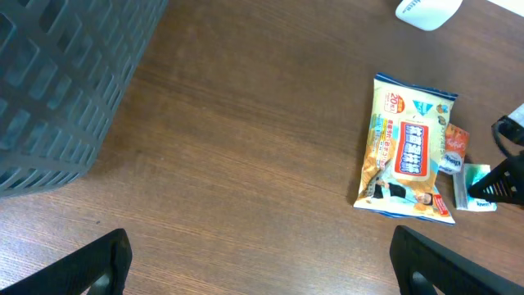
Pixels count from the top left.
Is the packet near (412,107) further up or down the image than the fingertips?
Up

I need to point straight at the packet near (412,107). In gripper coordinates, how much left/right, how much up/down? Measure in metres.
Right: 0.233 m, down: 0.052 m

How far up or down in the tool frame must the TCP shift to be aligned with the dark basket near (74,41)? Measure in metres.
Up: 0.058 m

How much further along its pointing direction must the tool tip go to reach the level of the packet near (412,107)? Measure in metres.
0.327 m

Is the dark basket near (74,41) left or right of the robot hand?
Left

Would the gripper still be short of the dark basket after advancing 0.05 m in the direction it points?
Yes

